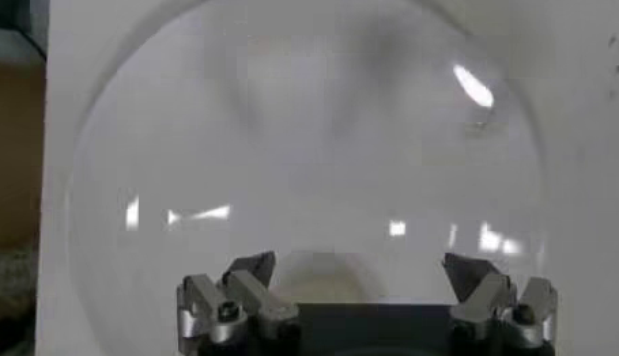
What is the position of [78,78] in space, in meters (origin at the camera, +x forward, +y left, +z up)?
(0.309, 0.156, 0.068)

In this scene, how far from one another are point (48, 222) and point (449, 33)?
30.4cm

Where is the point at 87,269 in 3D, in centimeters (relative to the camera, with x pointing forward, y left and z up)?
(30.5, 14.5, -6.0)

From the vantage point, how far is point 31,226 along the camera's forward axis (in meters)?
1.074

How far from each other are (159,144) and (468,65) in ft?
0.711

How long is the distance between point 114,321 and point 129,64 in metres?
0.172

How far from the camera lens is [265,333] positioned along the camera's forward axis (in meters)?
0.146

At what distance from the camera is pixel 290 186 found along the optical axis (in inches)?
12.47

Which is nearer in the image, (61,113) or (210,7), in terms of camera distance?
(210,7)

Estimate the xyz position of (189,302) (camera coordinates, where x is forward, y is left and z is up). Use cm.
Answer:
(16.6, 4.3, -4.5)

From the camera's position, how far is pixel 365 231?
32.2cm

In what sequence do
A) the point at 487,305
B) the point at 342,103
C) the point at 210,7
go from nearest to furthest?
the point at 487,305 < the point at 210,7 < the point at 342,103

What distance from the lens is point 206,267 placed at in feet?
1.060

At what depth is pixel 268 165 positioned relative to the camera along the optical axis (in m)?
0.314

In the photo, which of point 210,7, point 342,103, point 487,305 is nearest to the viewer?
point 487,305

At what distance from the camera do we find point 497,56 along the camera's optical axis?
1.017ft

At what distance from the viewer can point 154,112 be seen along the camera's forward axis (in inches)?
11.72

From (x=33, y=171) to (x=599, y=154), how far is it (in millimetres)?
1122

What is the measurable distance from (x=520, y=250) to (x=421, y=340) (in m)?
0.218

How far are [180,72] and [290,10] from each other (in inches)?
3.26

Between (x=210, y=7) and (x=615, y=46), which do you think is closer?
(x=210, y=7)

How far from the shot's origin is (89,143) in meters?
0.290

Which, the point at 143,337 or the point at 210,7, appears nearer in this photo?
the point at 210,7
